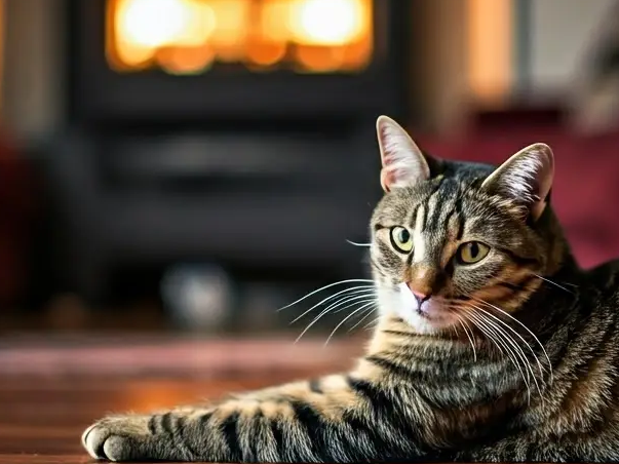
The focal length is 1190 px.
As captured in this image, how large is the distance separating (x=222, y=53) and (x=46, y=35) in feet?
2.16

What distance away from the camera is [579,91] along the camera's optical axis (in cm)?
340

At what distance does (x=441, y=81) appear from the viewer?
4.15 m

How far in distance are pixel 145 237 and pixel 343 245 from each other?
66cm

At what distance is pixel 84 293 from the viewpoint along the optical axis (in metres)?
3.94

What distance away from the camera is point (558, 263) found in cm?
108

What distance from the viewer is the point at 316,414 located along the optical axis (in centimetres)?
105

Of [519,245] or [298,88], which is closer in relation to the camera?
[519,245]

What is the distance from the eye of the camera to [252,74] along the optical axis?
156 inches

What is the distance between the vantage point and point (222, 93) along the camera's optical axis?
13.0 feet

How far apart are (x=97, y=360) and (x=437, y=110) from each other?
87.7 inches

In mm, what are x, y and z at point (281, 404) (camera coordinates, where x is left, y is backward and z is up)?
(25, -1073, -155)

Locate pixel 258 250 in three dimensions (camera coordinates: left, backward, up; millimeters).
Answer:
(170, -3960, -62)

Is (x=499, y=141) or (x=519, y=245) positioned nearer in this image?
(x=519, y=245)

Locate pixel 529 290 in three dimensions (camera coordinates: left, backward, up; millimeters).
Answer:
(-196, -1056, -52)

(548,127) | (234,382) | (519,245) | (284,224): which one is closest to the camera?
(519,245)

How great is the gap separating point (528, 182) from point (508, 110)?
2.41 m

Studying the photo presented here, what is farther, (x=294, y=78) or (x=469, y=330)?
(x=294, y=78)

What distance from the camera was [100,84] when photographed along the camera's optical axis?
397 cm

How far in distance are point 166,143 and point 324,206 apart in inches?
22.7

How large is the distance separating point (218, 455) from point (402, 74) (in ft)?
9.96

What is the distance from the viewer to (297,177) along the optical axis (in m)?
3.97

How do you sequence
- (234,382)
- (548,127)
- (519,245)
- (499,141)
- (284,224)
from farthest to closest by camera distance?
(284,224) > (548,127) > (499,141) > (234,382) > (519,245)
